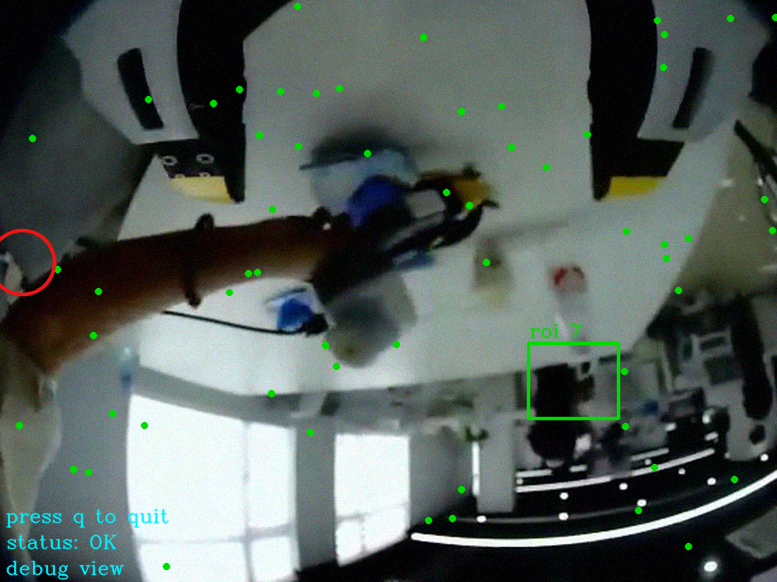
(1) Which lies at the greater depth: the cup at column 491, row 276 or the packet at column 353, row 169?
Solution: cup
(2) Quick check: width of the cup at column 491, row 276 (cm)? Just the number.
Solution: 4.8
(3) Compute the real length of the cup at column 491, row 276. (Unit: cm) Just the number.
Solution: 9.5
